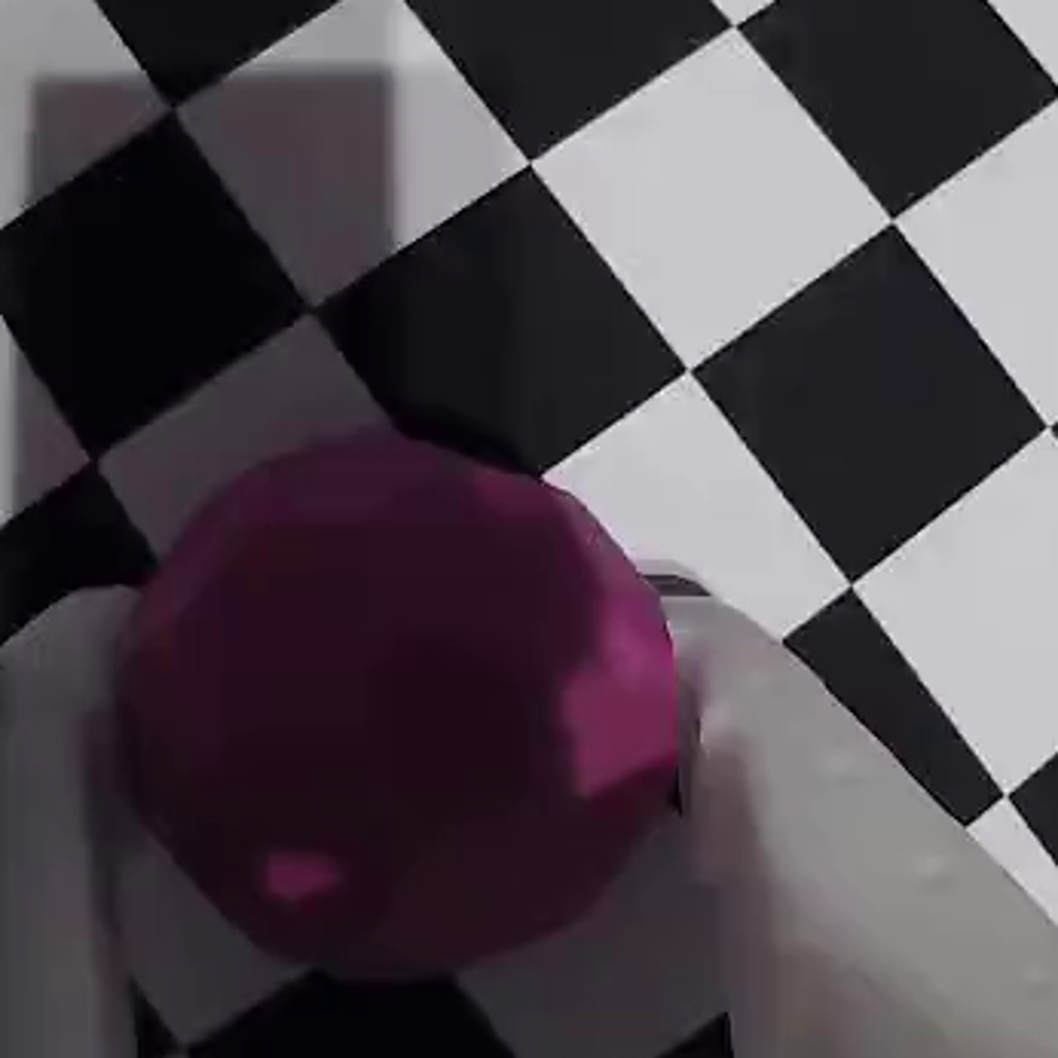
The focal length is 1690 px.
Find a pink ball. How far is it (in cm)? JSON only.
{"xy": [399, 704], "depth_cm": 10.0}
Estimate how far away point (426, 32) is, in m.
0.13
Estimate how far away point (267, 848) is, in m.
0.10
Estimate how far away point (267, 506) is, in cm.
10.9
